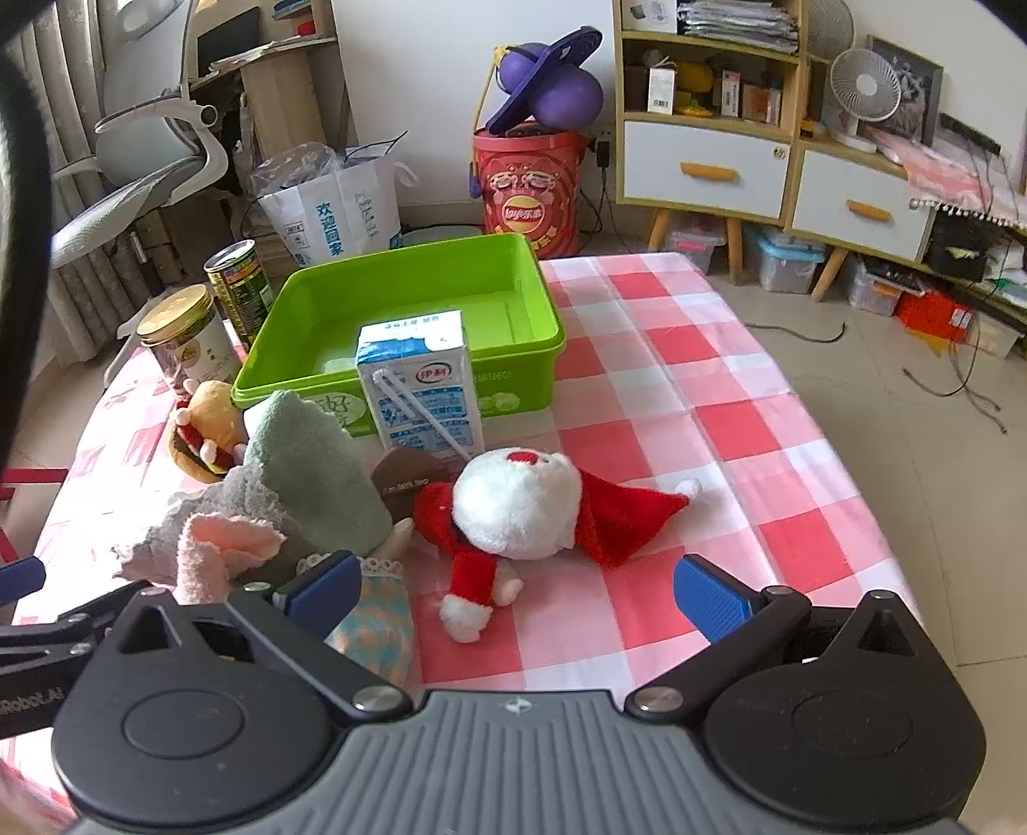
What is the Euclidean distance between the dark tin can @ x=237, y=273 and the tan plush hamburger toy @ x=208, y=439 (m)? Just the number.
0.161
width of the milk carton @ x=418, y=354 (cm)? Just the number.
6.4
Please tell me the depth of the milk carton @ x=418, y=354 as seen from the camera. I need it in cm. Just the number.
25.9
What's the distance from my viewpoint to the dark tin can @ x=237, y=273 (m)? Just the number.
0.360
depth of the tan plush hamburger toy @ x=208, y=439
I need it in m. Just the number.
0.306
